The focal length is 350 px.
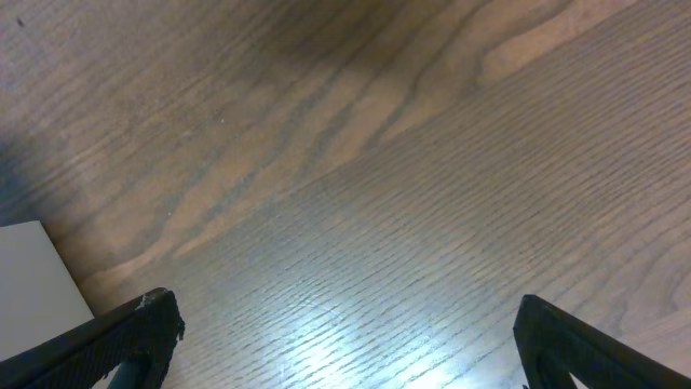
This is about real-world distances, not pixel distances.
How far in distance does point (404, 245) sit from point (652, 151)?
15.9 centimetres

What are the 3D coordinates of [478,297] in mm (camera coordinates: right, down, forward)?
(87, 67, 222)

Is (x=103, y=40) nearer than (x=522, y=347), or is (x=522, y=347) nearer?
(x=522, y=347)

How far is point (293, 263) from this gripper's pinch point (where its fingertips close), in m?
0.136

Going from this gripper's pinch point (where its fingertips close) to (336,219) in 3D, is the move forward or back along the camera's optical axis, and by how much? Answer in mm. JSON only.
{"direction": "forward", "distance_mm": 127}

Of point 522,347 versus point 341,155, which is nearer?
point 522,347

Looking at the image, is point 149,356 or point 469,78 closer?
point 149,356

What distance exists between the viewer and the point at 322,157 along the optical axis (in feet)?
0.716

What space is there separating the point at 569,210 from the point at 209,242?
0.746 feet

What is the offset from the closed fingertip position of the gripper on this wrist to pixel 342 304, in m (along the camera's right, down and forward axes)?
(0.001, 0.037, 0.133)

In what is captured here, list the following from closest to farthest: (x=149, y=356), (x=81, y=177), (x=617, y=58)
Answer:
(x=149, y=356)
(x=617, y=58)
(x=81, y=177)

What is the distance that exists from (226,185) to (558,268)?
0.709ft

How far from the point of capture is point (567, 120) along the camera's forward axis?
0.209 meters

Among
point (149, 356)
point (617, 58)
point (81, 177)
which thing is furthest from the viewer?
point (81, 177)

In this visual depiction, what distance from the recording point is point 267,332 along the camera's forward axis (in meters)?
0.232

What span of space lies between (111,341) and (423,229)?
179 mm

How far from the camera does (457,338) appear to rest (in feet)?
0.741

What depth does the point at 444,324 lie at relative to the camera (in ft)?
0.740

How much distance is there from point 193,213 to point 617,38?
278 mm

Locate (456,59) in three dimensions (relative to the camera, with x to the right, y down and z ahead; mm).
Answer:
(68, -79, 209)

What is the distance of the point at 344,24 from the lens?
210mm

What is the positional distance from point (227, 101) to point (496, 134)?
0.166 meters

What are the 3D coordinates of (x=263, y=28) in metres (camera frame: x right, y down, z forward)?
(-0.048, -0.100, 0.212)

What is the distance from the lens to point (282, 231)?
0.736 ft

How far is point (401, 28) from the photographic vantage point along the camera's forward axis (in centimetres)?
20.8

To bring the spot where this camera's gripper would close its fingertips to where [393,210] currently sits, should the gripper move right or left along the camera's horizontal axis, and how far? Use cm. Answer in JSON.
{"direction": "right", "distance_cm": 3.2}

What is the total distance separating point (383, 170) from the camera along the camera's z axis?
217mm
